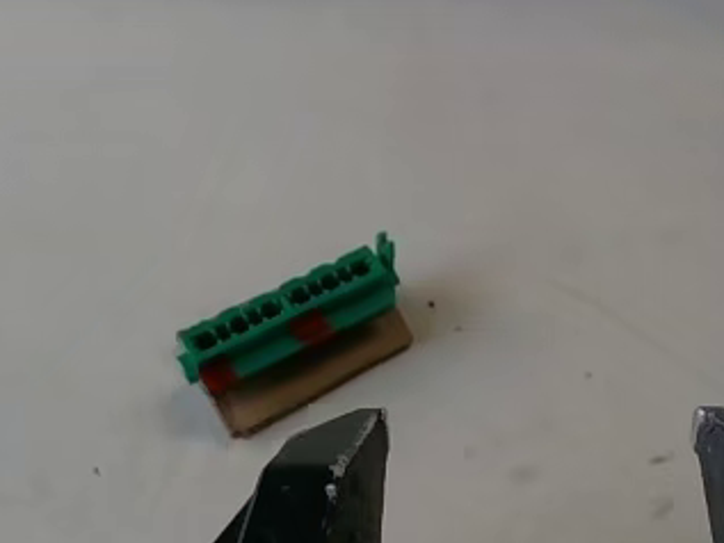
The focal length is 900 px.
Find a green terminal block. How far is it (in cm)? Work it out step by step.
Location: (346, 293)
Endpoints: (183, 371), (391, 267)
Size in the image = sqrt((391 - 183)**2 + (371 - 267)**2) = 233 px
Real size ~ 4.7 cm
Depth = focal length * real size / size in the image = 900 * 4.7 / 233 = 18.2 cm
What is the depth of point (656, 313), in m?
0.207
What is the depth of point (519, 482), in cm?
18.3
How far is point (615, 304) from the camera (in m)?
0.208
